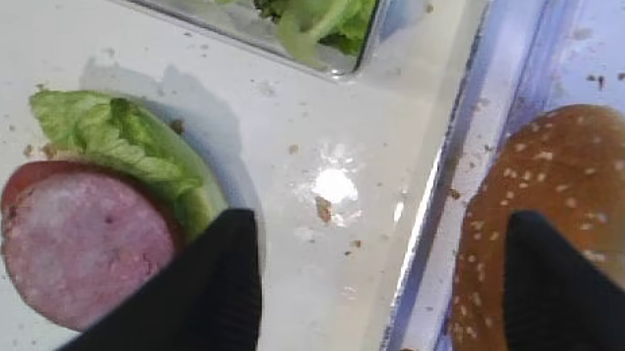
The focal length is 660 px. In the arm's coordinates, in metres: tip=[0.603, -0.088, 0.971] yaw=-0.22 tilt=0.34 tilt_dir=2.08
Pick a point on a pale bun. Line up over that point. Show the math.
Pale bun: pixel (578, 166)
Spot straight below the gripper: (464, 116)
Offset right in the image ~ 0.039 m
Offset up in the image ~ 0.001 m
Image right, in the arm's axes = (cos(yaw), sin(yaw)) = (cos(-0.22), sin(-0.22)) = (0.976, -0.218)
Image up, in the arm's axes = (-sin(yaw), cos(yaw)) = (0.218, 0.976)
Move = offset right * image right + offset up * image up = 0.039 * (0.976, -0.218) + 0.001 * (0.218, 0.976) = (0.038, -0.008) m
New position = tip + move = (0.603, -0.088) + (0.038, -0.008) = (0.641, -0.096) m
Distance to move = sqrt(0.038**2 + (-0.008)**2) = 0.039 m
Lined up to begin with (within 0.02 m)? 0.039 >= 0.02, so no
